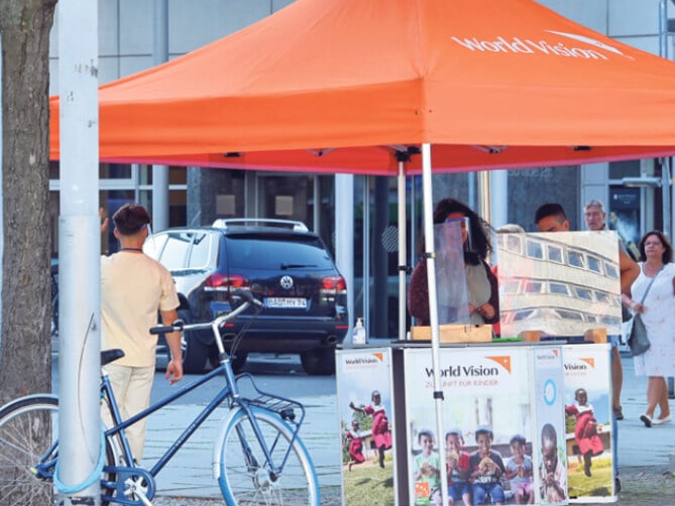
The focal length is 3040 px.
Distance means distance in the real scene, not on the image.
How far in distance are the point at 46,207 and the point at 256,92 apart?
124cm

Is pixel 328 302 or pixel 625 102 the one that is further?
pixel 328 302

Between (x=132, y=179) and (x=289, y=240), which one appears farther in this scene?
(x=132, y=179)

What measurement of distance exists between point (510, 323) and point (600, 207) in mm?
6971

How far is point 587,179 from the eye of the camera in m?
51.6

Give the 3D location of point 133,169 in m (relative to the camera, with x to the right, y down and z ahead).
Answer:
(-3.60, -1.47, 53.75)

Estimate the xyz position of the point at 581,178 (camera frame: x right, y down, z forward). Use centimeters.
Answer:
(414, -126, 5162)

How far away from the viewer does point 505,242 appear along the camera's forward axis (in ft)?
55.0

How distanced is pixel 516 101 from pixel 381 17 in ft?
4.59

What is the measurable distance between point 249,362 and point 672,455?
20.5m

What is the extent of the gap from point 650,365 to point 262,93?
10.7 m

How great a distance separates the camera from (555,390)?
16331 millimetres

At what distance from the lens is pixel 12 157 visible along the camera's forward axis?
593 inches

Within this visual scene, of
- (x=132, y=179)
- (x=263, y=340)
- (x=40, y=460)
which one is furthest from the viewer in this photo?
(x=132, y=179)

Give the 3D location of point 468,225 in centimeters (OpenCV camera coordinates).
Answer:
(79, -17, 1822)

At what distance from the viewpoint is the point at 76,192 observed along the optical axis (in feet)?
43.8

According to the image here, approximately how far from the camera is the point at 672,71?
16.9 m

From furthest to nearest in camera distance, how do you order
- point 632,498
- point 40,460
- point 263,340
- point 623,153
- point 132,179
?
1. point 132,179
2. point 263,340
3. point 623,153
4. point 632,498
5. point 40,460

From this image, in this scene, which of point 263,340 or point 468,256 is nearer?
point 468,256

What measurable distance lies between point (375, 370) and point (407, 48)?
1.71 meters

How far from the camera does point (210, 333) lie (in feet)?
109

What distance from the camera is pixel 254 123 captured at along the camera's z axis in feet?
51.3

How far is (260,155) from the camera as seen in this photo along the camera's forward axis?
2053cm
